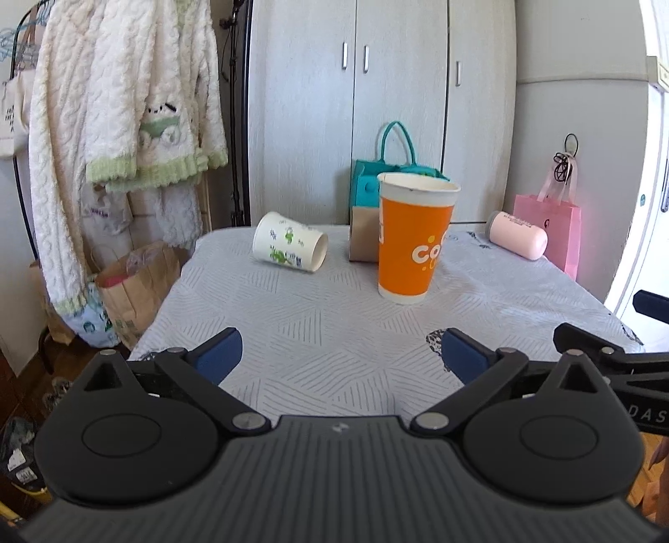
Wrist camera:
The offset in depth of the pink cup at column 519, row 235 relative to the tall orange paper cup at column 413, row 240 is 168 millimeters.
Judging by eye, the point at column 541, row 157 is 961 millimeters from the camera.
The distance between the camera and the table at column 334, row 326 comes out to 299 millimeters.
From the camera's viewpoint, the closer of the point at column 251, row 361 and the point at column 273, row 162 is the point at column 251, row 361.
In this image, the depth of the point at column 158, row 264 is roughly 904 millimeters.
The depth of the point at column 489, row 17 minus the depth of the point at column 276, row 269 comes out to 447 millimeters.
The depth at the point at column 587, row 239 is 749 millimeters.
